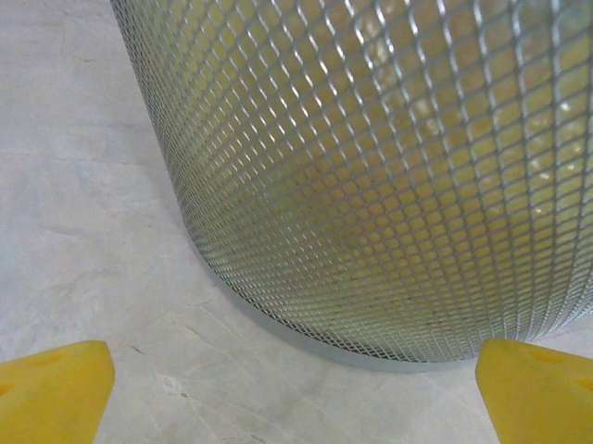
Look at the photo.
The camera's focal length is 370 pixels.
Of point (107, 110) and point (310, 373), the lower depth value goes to point (310, 373).
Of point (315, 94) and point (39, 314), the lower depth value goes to point (315, 94).
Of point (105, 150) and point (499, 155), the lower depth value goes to point (499, 155).
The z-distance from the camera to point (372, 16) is 2.2 inches.
